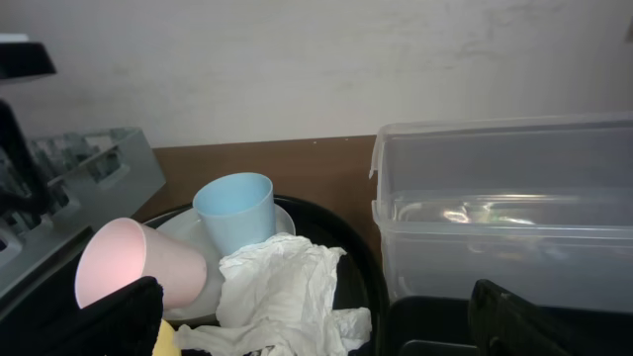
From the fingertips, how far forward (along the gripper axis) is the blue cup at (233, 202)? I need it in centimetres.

Still 23.1 centimetres.

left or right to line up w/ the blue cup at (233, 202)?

The blue cup at (233, 202)? left.

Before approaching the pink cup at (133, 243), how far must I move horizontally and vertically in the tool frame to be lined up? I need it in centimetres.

Go 15.8 centimetres to the left and 9.7 centimetres down.

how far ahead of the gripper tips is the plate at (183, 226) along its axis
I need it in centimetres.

Approx. 27.1 centimetres.

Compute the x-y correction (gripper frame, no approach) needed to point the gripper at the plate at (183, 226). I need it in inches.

The in-plane displacement from the gripper axis to the plate at (183, 226) amounts to 6.6 inches to the left and 6.1 inches down.

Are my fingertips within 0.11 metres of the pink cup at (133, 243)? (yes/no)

no

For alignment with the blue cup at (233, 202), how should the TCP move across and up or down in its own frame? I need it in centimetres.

In the gripper's frame, pointing the fingers straight at the blue cup at (233, 202) calls for a shift of 8.7 centimetres to the left and 9.7 centimetres down.

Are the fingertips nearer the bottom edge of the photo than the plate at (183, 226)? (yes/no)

Yes.

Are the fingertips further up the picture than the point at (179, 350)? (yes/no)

Yes.

